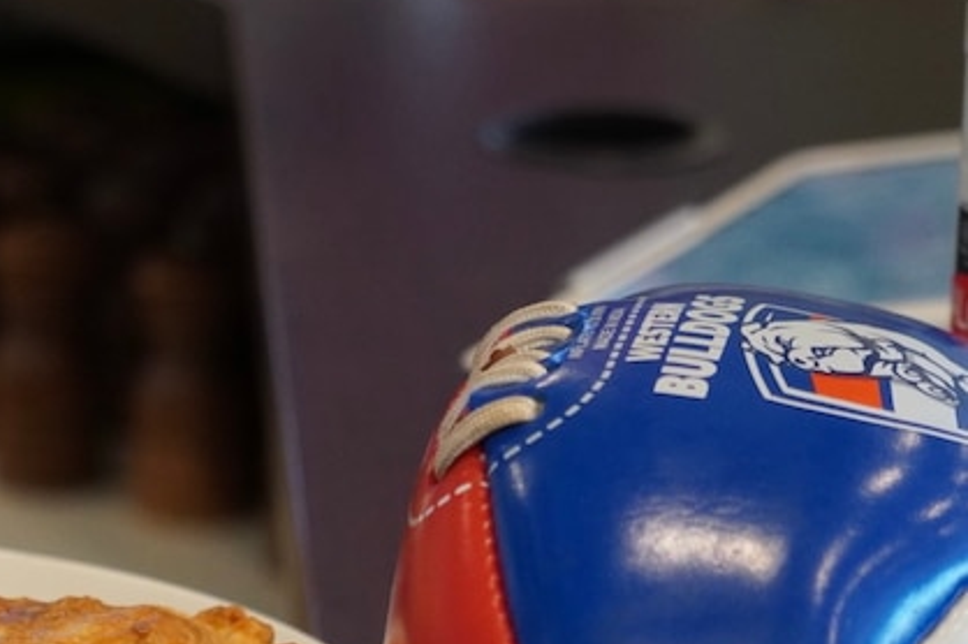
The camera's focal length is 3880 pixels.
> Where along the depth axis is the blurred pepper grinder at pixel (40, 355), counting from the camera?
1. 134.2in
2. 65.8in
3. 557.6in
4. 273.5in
2.
